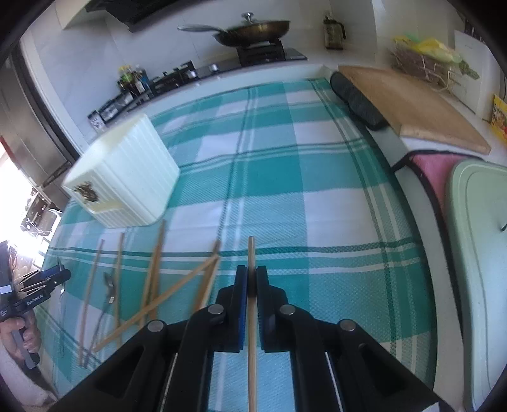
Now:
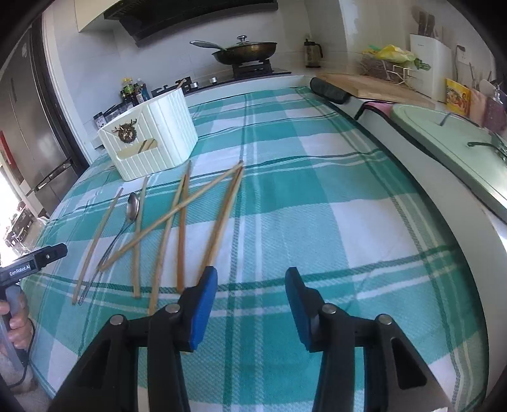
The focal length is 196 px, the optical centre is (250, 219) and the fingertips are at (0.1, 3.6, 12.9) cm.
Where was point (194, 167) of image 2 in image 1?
[168, 234]
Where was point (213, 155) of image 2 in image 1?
[190, 216]
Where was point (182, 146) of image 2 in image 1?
[153, 202]
